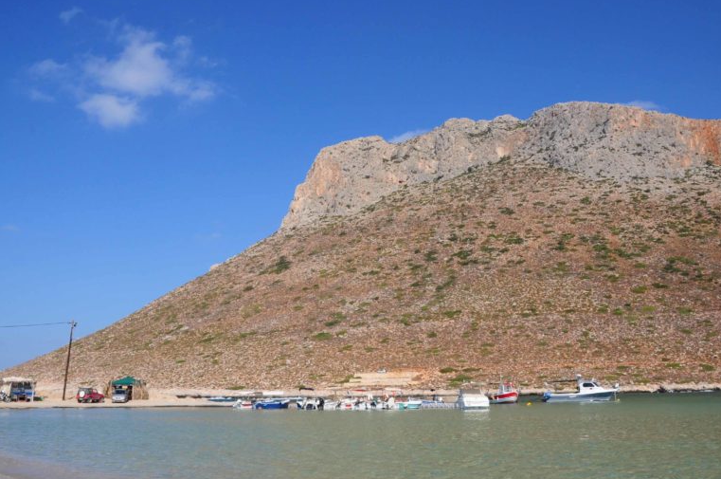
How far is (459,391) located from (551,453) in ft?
96.3

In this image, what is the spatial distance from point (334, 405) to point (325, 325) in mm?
21192

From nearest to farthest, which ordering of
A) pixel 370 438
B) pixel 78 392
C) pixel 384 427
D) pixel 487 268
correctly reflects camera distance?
pixel 370 438 → pixel 384 427 → pixel 78 392 → pixel 487 268

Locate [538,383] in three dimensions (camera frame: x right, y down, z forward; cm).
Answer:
(1522, 1232, 5851)

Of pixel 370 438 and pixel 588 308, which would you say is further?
pixel 588 308

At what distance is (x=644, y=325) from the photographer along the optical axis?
213ft

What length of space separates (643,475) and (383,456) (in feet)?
29.7

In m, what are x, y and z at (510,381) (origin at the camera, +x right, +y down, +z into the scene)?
(13.01, 12.37, 59.56)

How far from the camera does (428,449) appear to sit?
2662 cm

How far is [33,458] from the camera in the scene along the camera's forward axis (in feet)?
83.2

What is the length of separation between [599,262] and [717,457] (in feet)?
185

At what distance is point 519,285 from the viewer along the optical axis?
7400cm

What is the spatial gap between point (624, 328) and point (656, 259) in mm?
14877

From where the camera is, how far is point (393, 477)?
19641 millimetres

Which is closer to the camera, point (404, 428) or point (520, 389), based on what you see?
point (404, 428)

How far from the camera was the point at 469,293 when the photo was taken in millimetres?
74423

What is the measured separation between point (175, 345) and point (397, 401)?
34022mm

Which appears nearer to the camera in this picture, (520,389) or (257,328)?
(520,389)

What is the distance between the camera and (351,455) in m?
25.0

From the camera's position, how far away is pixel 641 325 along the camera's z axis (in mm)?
64809

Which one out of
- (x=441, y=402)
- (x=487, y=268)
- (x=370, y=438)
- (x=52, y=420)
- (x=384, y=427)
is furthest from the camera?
(x=487, y=268)

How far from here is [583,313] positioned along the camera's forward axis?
67635 mm

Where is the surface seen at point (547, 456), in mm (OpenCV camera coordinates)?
(6363, 7403, 23279)
